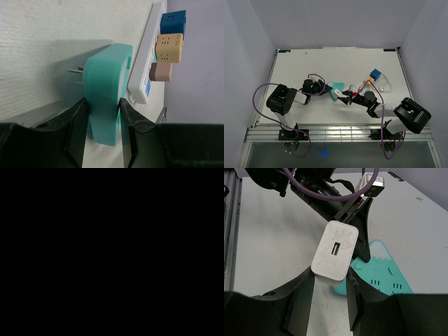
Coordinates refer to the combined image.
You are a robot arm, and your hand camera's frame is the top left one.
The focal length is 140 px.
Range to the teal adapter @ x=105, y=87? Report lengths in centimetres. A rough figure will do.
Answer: About 11 centimetres
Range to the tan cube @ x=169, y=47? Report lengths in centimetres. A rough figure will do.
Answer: About 33 centimetres
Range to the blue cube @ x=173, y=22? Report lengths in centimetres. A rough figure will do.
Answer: About 36 centimetres
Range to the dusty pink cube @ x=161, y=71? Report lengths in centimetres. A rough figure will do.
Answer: About 31 centimetres
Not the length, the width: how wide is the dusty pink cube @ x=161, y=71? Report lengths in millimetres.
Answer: About 47 millimetres
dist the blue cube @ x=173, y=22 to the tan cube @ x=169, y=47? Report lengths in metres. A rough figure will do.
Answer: About 0.09 metres
